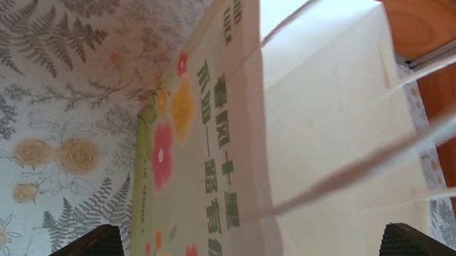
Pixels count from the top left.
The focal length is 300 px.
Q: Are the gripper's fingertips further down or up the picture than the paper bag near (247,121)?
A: down
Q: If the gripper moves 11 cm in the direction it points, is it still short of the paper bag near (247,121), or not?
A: no
